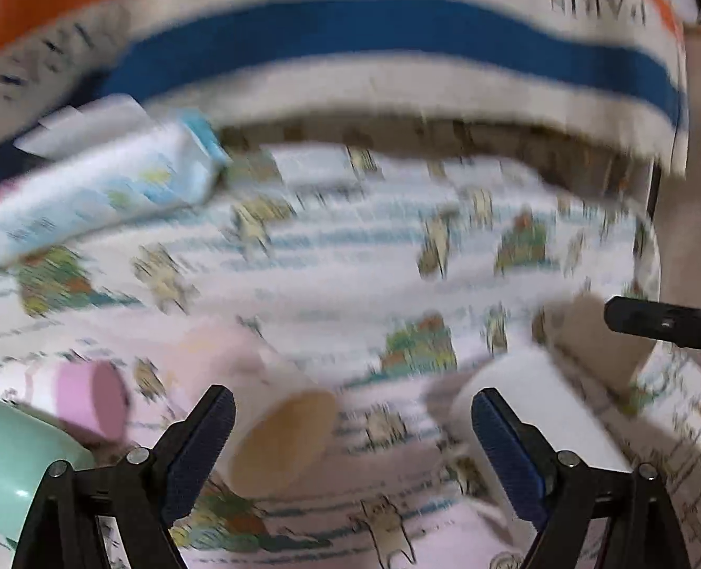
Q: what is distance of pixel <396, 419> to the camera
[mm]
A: Roughly 232 mm.
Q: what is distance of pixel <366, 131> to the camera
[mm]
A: Roughly 336 mm.
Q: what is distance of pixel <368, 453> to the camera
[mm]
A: Roughly 202 mm.
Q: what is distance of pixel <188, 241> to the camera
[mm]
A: Roughly 184 mm.
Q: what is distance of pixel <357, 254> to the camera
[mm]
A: Roughly 223 mm.
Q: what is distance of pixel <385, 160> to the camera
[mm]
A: Roughly 298 mm.
